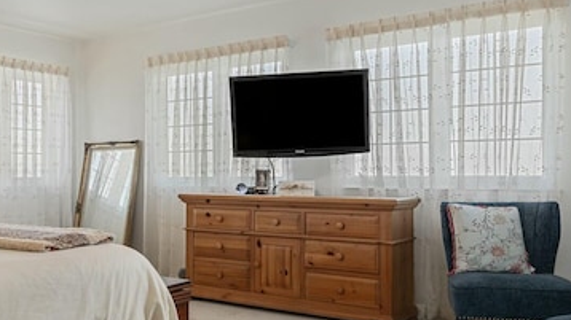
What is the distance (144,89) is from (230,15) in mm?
1161

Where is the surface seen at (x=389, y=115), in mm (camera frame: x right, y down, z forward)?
(761, -326, 4599)

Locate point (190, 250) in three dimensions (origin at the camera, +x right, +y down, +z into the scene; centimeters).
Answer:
(-79, 75, 487)

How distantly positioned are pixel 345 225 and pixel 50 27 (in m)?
3.60

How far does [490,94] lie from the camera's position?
426 centimetres

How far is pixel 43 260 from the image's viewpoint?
2.01m

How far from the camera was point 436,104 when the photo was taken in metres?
4.46

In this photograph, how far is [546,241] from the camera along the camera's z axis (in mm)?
3774

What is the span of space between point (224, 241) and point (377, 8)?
2145 mm

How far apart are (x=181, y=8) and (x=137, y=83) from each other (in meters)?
1.03

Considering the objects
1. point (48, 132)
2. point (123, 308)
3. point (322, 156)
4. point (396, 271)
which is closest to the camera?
point (123, 308)

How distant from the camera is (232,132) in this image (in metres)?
5.12

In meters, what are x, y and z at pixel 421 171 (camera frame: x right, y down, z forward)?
(0.97, 0.09, 4.47)

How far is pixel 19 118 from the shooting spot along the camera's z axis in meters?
5.66

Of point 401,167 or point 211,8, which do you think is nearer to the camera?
point 401,167

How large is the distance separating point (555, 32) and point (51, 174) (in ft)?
15.1

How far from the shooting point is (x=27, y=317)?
70.4 inches

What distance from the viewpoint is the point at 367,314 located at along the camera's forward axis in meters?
4.08

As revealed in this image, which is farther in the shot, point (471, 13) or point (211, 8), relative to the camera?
point (211, 8)

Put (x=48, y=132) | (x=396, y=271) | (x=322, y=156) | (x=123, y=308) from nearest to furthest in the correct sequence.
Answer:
(x=123, y=308), (x=396, y=271), (x=322, y=156), (x=48, y=132)

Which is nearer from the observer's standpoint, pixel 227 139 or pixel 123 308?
pixel 123 308

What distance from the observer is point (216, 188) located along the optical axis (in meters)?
5.31

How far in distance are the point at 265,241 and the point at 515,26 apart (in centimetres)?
225
